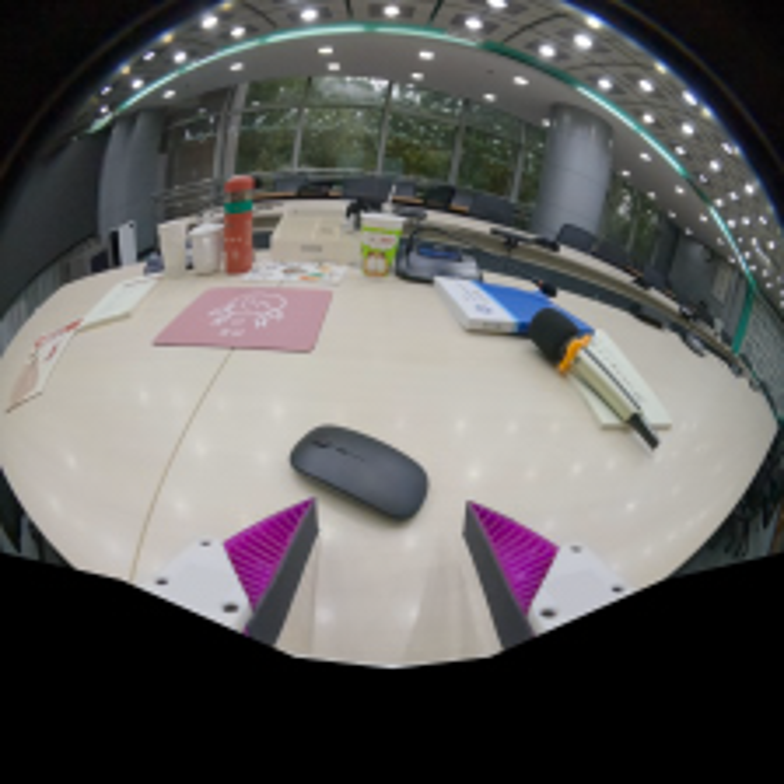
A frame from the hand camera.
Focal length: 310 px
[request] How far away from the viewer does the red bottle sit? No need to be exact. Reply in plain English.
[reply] 555 millimeters from the camera.
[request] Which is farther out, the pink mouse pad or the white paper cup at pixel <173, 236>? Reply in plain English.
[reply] Looks like the white paper cup.
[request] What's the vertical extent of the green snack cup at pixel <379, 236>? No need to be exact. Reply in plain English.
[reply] It's 129 millimeters tall.
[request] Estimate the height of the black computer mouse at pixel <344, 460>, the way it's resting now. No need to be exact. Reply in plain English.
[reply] It's 24 millimeters tall.
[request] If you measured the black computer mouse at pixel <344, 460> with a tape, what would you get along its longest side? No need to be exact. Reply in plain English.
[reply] 101 millimeters or so.
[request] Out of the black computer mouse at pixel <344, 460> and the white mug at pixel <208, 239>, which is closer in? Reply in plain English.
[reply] It's the black computer mouse.
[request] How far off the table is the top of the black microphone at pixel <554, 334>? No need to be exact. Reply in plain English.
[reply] It reaches 65 millimeters.
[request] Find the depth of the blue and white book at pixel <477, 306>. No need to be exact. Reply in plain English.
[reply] Maybe 499 millimeters.
